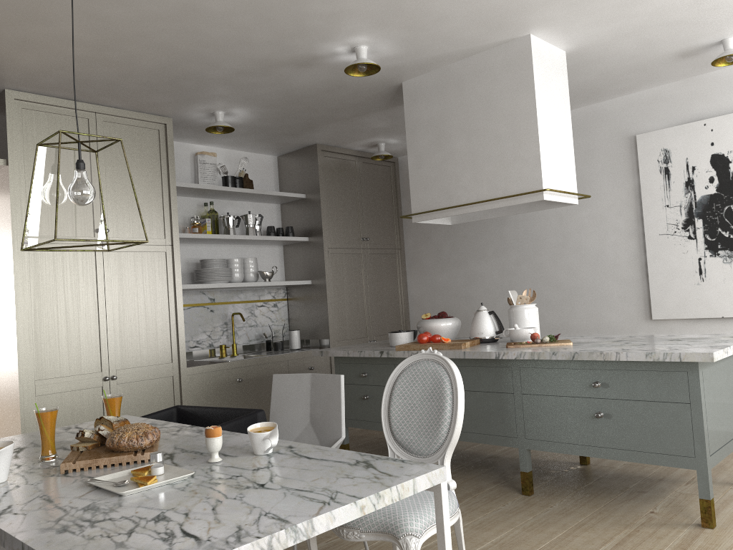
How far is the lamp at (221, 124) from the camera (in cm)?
435.4
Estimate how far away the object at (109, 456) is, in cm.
203.2
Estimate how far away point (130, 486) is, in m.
1.668
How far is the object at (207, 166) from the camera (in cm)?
508.6
